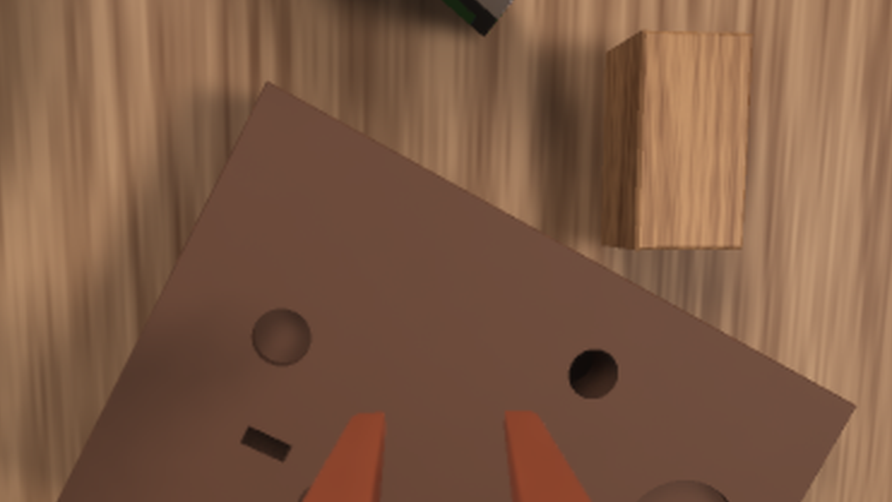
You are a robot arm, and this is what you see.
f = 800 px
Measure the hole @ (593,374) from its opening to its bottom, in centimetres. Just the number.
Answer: 2
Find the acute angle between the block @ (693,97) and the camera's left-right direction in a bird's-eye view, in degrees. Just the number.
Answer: 90
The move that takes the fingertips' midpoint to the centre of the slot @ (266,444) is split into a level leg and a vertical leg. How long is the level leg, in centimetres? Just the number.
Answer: 4
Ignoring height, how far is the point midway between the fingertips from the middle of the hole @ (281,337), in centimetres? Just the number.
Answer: 3
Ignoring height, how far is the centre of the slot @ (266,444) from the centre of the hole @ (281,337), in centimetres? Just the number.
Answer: 3
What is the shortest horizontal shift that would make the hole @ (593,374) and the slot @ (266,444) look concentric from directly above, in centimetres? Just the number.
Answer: 8
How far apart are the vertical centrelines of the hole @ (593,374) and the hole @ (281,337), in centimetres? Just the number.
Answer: 8
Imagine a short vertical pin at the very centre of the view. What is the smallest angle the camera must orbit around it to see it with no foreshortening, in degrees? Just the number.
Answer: 83
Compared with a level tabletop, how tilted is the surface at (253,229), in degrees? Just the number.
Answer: 0
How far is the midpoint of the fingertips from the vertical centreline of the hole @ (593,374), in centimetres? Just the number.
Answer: 5
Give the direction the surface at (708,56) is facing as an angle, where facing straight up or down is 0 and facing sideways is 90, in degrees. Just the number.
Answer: 0
